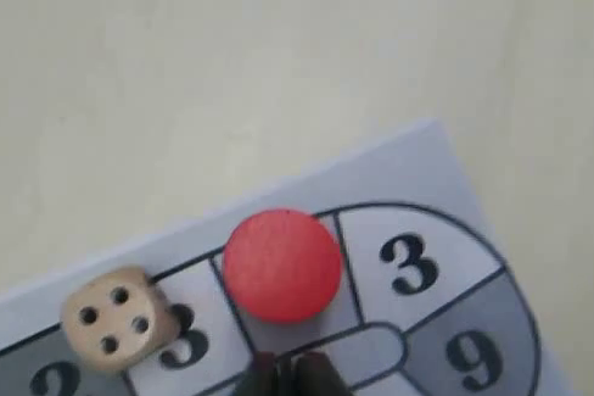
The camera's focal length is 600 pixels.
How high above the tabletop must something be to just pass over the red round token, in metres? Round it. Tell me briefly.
Its top is 0.06m up.
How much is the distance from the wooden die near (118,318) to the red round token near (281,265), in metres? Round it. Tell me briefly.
They're about 0.06m apart.
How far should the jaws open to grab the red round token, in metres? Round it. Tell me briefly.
Close to 0.03m.
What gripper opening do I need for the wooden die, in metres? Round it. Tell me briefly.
About 0.03m.
